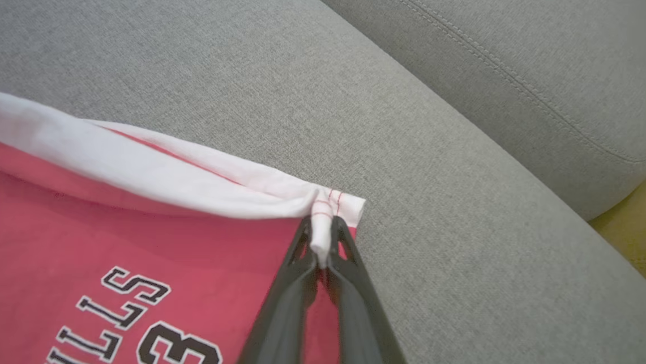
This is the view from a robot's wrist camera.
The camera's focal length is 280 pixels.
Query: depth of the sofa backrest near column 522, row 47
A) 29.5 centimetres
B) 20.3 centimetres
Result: A
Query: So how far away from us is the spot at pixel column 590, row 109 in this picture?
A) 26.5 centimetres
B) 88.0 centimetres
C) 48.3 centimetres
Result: A
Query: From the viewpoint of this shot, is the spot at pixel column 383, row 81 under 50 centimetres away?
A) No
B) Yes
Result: B
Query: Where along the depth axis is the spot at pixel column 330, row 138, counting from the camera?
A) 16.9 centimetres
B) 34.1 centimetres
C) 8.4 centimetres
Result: A
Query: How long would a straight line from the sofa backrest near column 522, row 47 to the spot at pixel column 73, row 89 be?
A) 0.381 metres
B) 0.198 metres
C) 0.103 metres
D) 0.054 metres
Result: A
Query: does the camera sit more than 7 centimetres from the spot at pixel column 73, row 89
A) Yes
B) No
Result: A
